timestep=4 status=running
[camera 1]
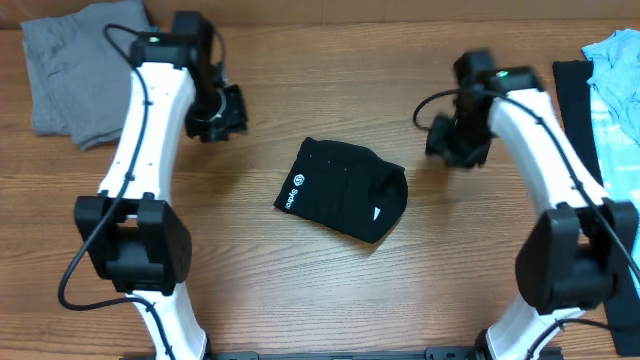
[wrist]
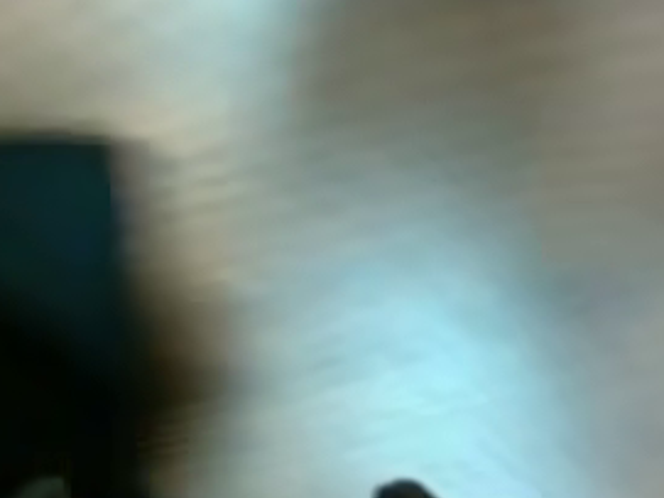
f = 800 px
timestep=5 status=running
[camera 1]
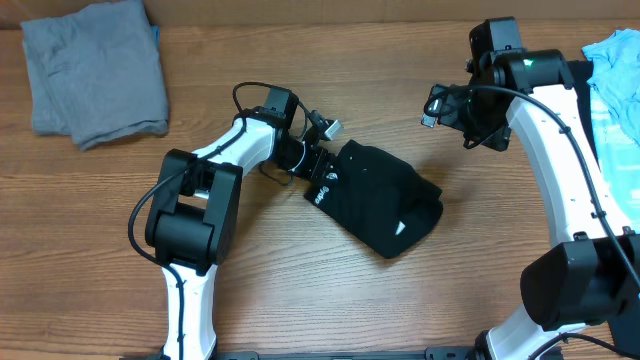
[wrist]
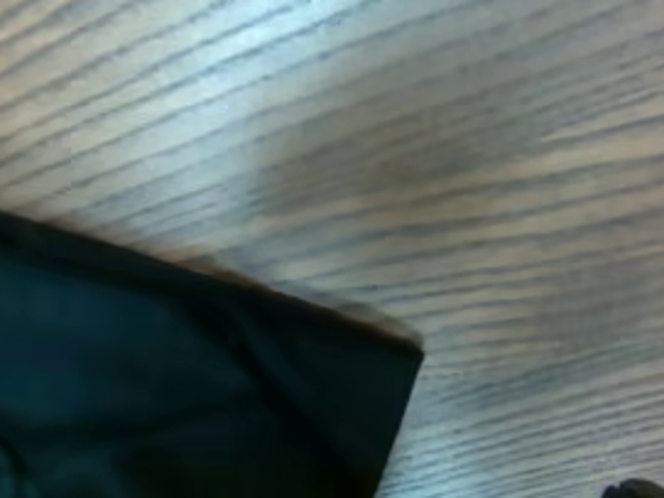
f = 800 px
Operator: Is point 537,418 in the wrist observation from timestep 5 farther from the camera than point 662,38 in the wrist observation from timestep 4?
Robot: yes
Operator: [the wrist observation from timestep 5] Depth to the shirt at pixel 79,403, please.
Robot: 276 mm
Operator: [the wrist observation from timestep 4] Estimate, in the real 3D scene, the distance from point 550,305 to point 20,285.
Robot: 139 mm
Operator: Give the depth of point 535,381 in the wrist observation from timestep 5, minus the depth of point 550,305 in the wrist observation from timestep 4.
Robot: 67 mm
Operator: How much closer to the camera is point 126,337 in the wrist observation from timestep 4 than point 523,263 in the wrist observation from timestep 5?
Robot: 43 mm
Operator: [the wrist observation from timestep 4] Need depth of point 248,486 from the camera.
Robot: 247 mm
